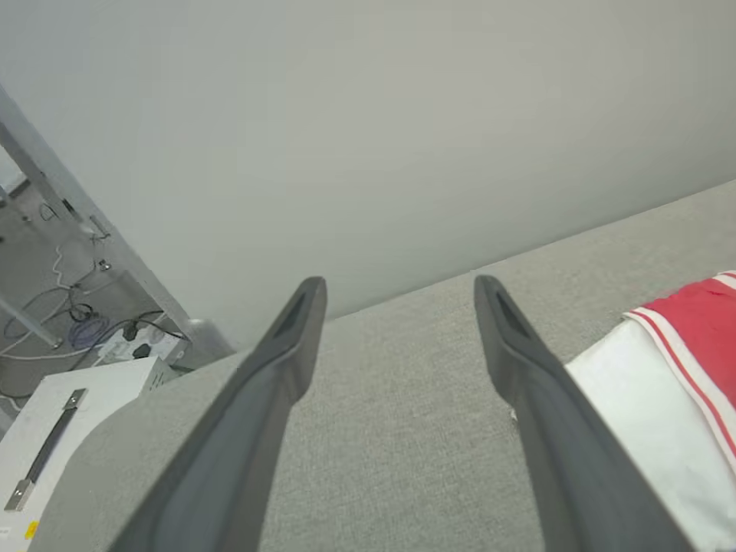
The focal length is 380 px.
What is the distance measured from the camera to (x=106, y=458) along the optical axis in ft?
1.101

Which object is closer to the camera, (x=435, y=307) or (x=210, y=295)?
(x=435, y=307)

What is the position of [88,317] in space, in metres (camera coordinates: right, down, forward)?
(-0.838, 0.123, 1.137)

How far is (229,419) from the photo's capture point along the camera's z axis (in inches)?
2.59

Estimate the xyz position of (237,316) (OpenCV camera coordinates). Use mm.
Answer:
(-218, 67, 635)

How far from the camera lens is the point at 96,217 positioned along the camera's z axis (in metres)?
0.486

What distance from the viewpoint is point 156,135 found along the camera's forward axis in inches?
17.00

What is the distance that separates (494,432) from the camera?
0.247 metres

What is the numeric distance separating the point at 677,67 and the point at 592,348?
0.484 m

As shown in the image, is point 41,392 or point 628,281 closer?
point 628,281

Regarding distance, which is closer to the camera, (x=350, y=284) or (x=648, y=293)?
(x=648, y=293)

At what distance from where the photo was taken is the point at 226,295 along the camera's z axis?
1.980 feet

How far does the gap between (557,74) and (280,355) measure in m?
0.541

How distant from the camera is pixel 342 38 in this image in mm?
397

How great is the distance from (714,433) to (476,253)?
45.9 cm

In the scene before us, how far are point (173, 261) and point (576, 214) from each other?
646 mm

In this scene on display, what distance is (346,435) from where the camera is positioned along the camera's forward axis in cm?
27.5
